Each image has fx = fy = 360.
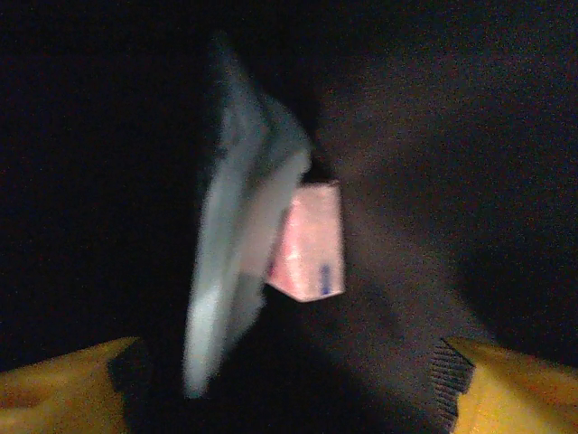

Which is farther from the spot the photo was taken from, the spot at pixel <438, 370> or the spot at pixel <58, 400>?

spot at pixel <438, 370>

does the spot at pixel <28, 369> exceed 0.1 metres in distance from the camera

no

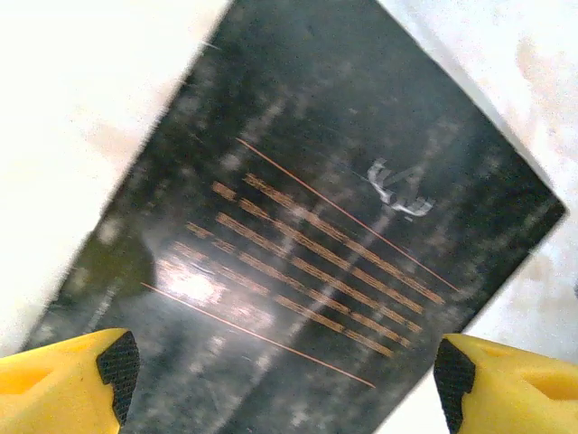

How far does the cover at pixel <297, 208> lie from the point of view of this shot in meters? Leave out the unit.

0.119

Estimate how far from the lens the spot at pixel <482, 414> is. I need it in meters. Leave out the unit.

0.073

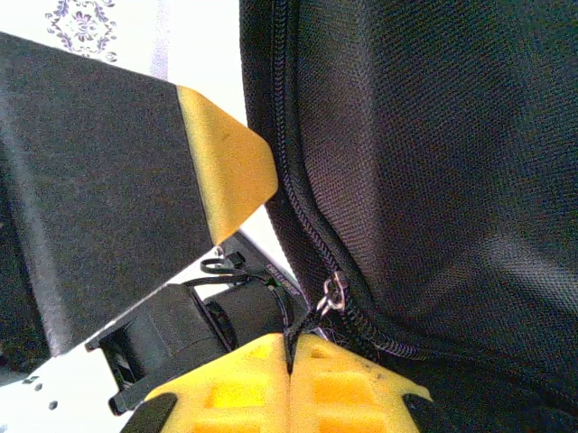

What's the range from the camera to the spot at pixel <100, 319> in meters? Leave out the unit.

0.065

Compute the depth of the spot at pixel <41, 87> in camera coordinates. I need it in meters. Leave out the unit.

0.060

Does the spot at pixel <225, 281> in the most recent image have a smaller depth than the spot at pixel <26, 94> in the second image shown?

no

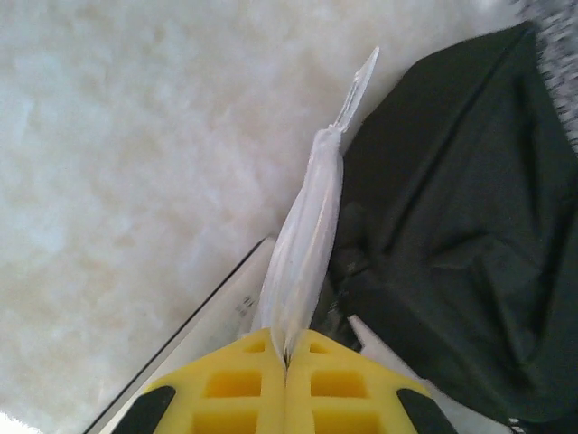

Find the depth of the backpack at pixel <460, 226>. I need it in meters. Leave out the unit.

0.268

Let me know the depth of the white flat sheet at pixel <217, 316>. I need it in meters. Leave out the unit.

0.282

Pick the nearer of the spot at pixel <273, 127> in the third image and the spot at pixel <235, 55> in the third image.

spot at pixel <273, 127> in the third image

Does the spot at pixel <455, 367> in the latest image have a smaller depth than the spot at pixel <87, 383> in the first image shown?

no

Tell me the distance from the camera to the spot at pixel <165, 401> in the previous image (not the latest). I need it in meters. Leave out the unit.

0.061

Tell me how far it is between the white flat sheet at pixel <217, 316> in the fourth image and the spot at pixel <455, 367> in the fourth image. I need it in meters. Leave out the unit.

0.199

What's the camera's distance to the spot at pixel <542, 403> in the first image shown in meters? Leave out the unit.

0.060

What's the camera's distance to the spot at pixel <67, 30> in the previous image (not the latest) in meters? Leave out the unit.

0.383

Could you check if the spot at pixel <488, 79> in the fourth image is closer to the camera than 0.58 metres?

yes

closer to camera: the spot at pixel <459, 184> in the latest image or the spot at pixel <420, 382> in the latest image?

spot at pixel <459, 184> in the latest image

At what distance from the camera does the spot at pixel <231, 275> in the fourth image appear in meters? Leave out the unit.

0.290

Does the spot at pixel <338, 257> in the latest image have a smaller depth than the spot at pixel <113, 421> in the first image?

no

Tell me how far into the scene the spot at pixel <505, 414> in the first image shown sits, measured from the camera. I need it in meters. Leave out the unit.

0.065

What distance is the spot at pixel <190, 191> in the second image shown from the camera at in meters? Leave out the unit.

0.113

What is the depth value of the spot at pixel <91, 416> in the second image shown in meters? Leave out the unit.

0.075

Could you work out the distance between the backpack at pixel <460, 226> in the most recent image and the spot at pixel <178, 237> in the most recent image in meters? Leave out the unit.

0.215

